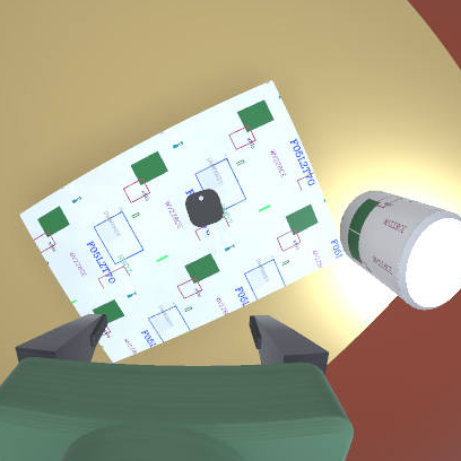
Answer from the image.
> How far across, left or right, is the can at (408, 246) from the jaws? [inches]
Roughly 5.8 in to the right.
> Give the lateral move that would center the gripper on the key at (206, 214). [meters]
Looks like 0.017 m to the right.
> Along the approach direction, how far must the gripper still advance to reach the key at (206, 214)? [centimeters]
The key at (206, 214) is 11.2 cm ahead.
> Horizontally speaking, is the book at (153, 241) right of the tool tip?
No
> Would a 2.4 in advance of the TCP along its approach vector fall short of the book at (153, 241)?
Yes
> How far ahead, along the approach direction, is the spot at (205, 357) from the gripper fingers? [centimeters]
About 14.7 cm, forward only.
